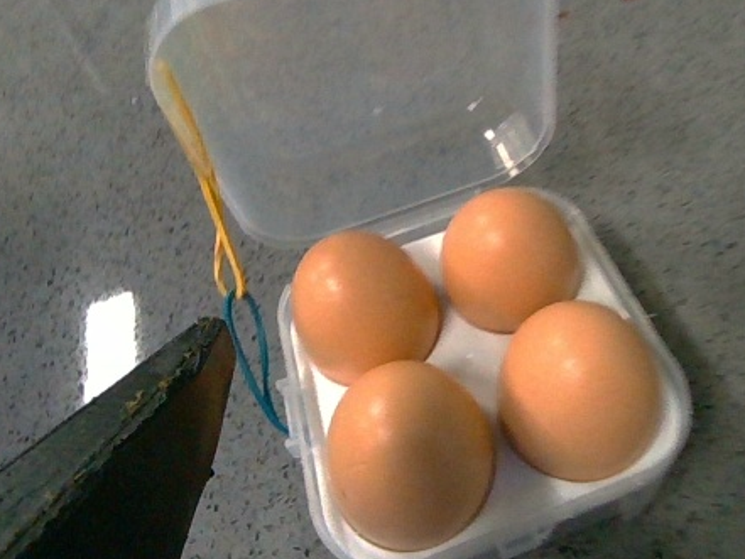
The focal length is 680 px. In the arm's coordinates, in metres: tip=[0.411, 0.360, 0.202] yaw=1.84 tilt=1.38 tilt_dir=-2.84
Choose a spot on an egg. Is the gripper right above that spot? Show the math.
Egg: at (580, 379)
Spot straight below the gripper: (526, 550)
Offset right in the picture: about 0.017 m
Offset up in the picture: about 0.027 m
Picture right, in the arm's axes = (cos(yaw), sin(yaw)) = (cos(1.84), sin(1.84)) = (-0.266, 0.964)
Picture up, in the arm's axes = (-sin(yaw), cos(yaw)) = (-0.964, -0.266)
Move = offset right * picture right + offset up * picture up = 0.017 * (-0.266, 0.964) + 0.027 * (-0.964, -0.266) = (-0.031, 0.009) m
Goal = tip + move = (0.411, 0.360) + (-0.031, 0.009) = (0.380, 0.369) m
Length of the move = sqrt((-0.031)^2 + 0.009^2) = 0.032 m
Lined up (within 0.02 m)? 0.032 >= 0.02, so no
